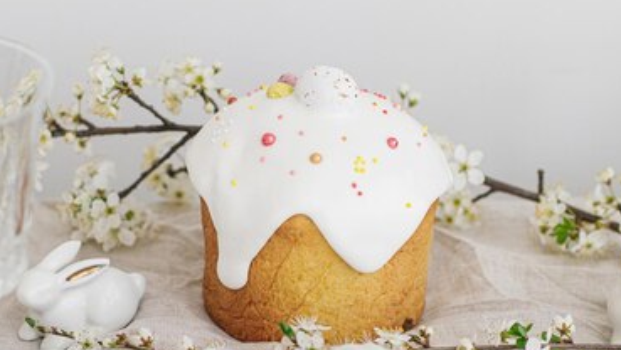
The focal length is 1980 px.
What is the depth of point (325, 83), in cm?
85.6
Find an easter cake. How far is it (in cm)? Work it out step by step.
Pixel: (315, 207)
Edge pixels: (318, 69), (329, 339)
Apparent size = sqrt((329 - 318)^2 + (339 - 69)^2) = 270 px
Real size ≈ 11.7 cm
Depth = focal length * real size / apparent size = 1980 * 11.7 / 270 = 85.8 cm
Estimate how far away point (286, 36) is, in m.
1.088
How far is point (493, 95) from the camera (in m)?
1.108
